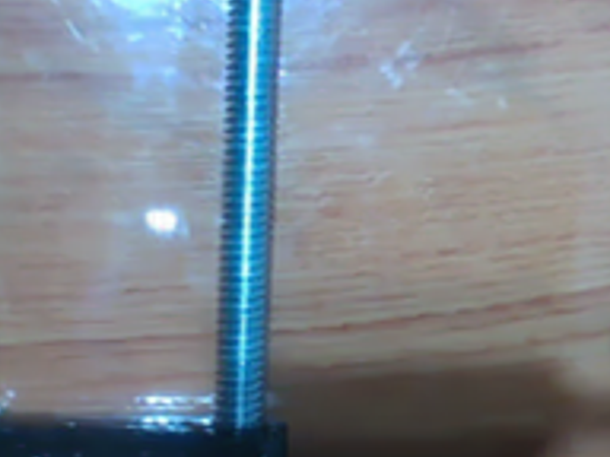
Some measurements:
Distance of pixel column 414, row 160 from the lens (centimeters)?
43 cm.
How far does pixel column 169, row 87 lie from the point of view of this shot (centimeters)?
42 cm.
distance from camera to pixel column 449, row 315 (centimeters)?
43 cm.
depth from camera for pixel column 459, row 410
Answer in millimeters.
434 mm.
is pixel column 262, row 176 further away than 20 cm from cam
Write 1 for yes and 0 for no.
1
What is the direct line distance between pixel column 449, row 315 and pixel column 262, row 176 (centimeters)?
7 cm.
